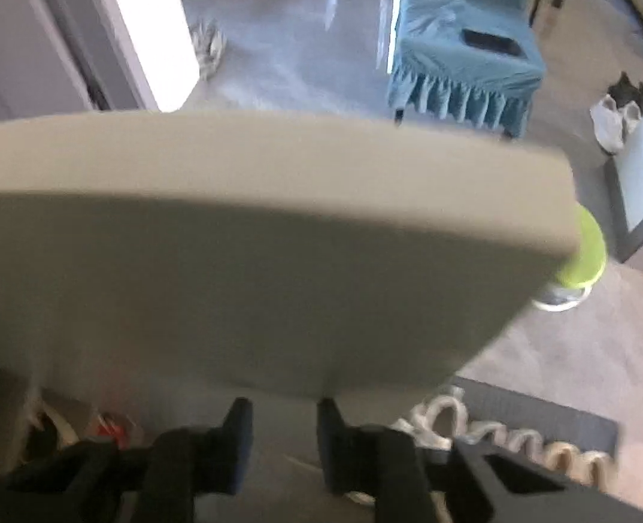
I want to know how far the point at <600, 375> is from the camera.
The point at <600, 375> sits about 99.0 cm away.

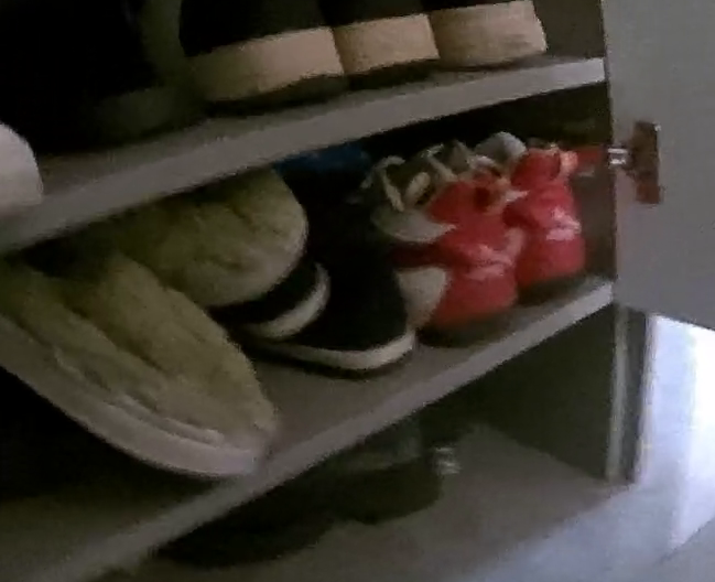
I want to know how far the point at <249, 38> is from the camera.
The point at <249, 38> sits about 44.4 cm away.

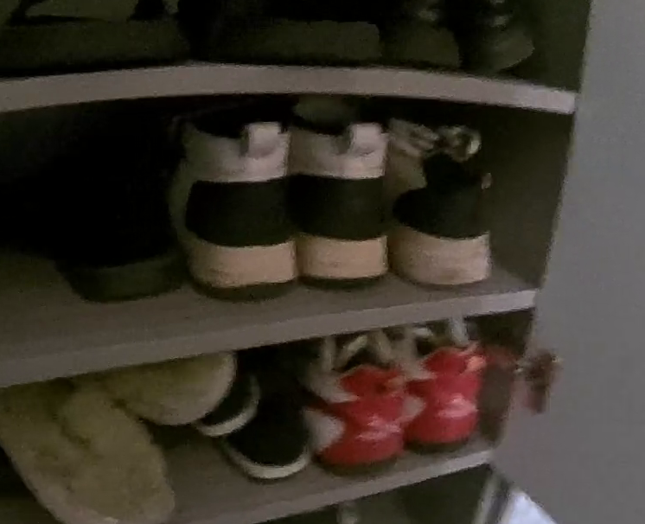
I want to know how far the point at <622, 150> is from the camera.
The point at <622, 150> sits about 45.9 cm away.

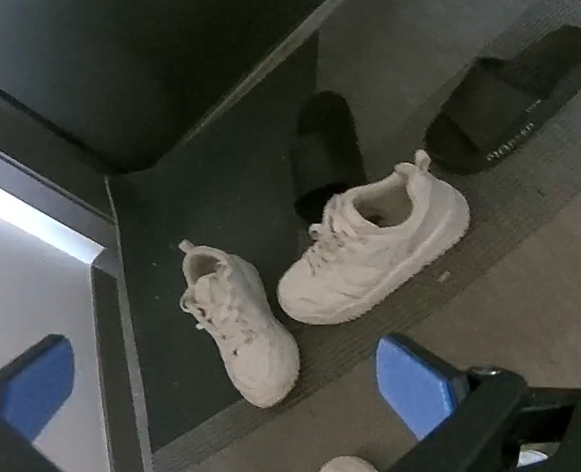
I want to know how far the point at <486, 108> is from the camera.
The point at <486, 108> sits about 68.7 cm away.

